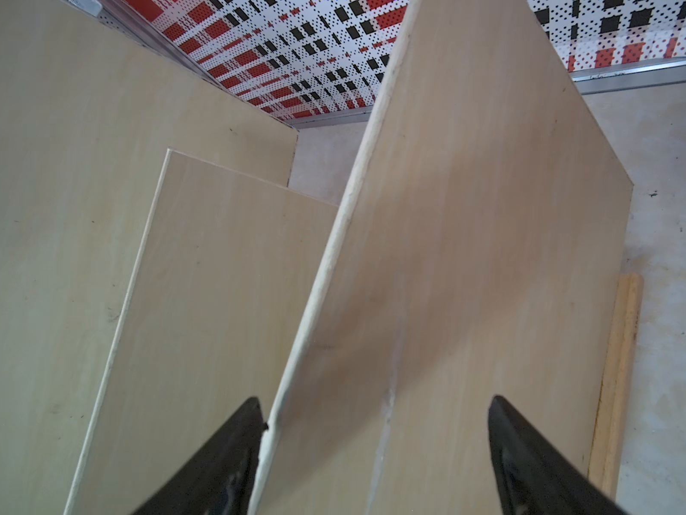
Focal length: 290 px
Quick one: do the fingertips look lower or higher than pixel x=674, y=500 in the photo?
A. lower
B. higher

B

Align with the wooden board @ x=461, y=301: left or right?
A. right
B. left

A

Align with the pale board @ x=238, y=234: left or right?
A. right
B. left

B

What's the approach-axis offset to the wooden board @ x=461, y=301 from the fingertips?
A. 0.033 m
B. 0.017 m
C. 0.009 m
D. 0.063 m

D

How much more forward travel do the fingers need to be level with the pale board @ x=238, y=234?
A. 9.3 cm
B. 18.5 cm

B

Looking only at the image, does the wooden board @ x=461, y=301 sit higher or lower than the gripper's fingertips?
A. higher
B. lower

A

